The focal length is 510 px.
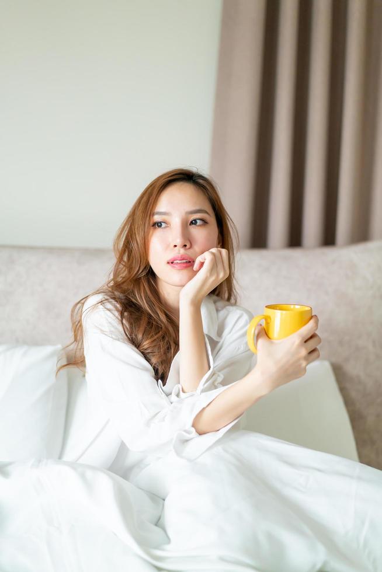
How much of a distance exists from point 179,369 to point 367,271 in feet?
2.89

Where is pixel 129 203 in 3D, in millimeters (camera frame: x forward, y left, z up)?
(2068, 250, 338)

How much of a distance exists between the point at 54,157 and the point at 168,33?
2.26 feet

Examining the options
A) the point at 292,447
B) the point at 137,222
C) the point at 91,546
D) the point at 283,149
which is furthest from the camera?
the point at 283,149

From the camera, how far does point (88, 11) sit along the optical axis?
2010 mm

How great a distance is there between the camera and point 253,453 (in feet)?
3.58

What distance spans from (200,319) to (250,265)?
2.32 ft

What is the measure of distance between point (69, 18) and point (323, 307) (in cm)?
150

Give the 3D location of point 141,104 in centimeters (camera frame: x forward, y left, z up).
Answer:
(205, 20, 74)

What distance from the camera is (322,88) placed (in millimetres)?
1979

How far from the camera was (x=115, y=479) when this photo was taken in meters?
1.01

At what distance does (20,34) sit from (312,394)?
68.7 inches

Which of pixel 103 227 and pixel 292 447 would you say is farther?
pixel 103 227

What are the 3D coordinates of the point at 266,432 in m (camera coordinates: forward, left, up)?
(1.53, -0.23, -0.44)

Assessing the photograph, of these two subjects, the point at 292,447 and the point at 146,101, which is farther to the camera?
the point at 146,101

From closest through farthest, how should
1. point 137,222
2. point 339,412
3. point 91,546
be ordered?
1. point 91,546
2. point 137,222
3. point 339,412

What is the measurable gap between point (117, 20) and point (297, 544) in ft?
6.44

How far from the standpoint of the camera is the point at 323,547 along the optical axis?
0.89m

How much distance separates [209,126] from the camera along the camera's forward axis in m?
2.09

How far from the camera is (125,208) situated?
2.07 metres

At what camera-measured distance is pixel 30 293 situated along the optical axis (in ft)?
5.76

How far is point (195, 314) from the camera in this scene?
3.90ft
